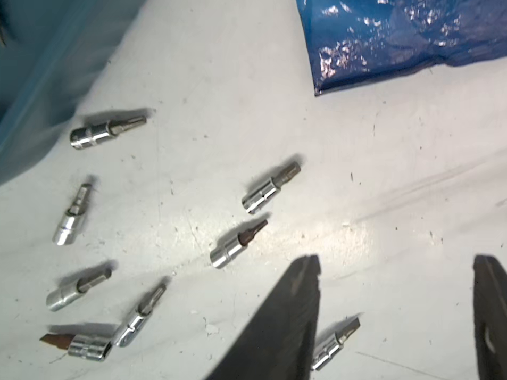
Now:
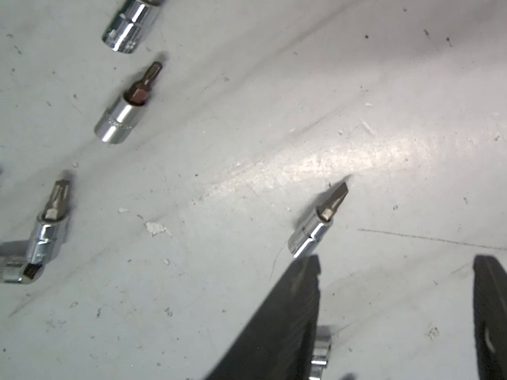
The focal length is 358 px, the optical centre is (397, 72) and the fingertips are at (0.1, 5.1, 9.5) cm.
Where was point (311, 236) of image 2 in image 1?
[328, 354]
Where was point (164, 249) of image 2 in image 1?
[212, 347]
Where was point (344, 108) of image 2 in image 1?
[371, 268]
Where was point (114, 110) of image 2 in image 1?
[229, 246]
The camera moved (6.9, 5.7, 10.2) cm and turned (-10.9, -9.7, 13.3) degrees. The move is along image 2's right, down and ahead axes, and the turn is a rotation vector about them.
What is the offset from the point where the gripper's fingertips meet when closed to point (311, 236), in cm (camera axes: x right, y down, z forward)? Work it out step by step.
In image 1: (328, 354)
Lens distortion: small
With the camera's turn undone = (328, 354) rotated by (10.9, 9.7, -13.3) degrees = (445, 257)
Disparity in x = 445 - 311 = 134 px
Pixels from centre = 445 - 397 = 48 px
Depth = (focal length × move right - pixels from centre × move ahead) / disparity = (358 × 6.9 - 48 × 10.2) / 134 = (2470.2 - 489.6) / 134 = 1980.6 / 134 = 14.8 cm
Right of the camera ≈ -3.6 cm
Down from the camera ≈ 6.3 cm
From the fingertips = (right, down, depth) - fingertips = (-3.6, 6.3, 14.8) - (0.1, 5.1, 9.5) = (-3.7, 1.2, 5.3) cm
Would closing now pinch that exact spot? no
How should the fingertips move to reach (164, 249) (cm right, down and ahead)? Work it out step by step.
In image 1: (212, 347)
Lens distortion: small
With the camera's turn undone = (212, 347) rotated by (10.9, 9.7, -13.3) degrees = (348, 263)
Disparity in x = 348 - 164 = 184 px
Pixels from centre = 348 - 397 = -49 px
Depth = (focal length × move right - pixels from centre × move ahead) / disparity = (358 × 6.9 - (-49) × 10.2) / 184 = (2470.2 - (-499.8)) / 184 = 2970 / 184 = 16.1 cm
Right of the camera ≈ -10.5 cm
Down from the camera ≈ 7.4 cm
From the fingertips = (right, down, depth) - fingertips = (-10.5, 7.4, 16.1) - (0.1, 5.1, 9.5) = (-10.6, 2.3, 6.6) cm
Would closing now pinch that exact spot? no
